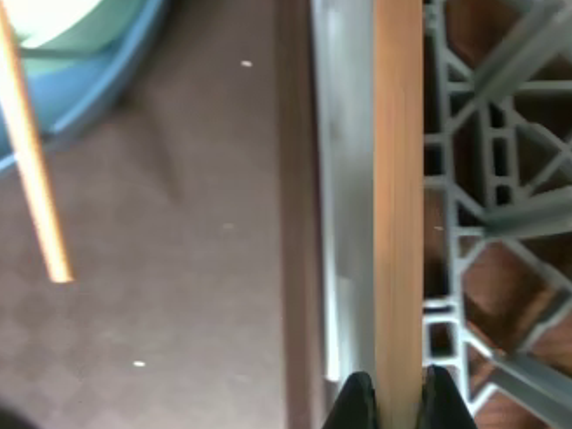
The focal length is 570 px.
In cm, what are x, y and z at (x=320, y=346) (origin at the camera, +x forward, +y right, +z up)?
(21.7, 1.4, -5.0)

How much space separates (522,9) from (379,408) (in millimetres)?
192

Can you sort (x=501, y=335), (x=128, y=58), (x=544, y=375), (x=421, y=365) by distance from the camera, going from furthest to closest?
(x=501, y=335) → (x=128, y=58) → (x=544, y=375) → (x=421, y=365)

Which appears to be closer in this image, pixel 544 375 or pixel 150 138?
pixel 544 375

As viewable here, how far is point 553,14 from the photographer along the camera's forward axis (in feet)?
0.454

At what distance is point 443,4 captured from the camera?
21.5cm

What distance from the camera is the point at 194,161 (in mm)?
229

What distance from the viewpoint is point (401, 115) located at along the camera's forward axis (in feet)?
0.259

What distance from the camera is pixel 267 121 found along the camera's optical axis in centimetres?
22.8

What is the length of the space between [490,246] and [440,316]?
3.9 centimetres

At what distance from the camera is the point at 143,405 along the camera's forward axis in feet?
0.730

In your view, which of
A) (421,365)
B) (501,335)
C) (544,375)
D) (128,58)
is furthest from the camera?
(501,335)

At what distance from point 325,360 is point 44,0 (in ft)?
0.566

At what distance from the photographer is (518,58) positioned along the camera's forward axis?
6.40 inches

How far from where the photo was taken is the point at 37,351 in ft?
0.745

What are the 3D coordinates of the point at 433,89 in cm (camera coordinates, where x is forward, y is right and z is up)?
(21.2, 5.7, 4.8)

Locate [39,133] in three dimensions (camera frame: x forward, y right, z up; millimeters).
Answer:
(180, -71, 24)

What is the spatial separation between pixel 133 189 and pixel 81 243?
0.091ft

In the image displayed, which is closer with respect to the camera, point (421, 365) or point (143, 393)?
point (421, 365)

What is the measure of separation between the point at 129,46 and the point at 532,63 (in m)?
0.123

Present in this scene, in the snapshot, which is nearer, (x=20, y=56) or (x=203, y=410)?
(x=20, y=56)

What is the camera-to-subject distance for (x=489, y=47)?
0.221 meters
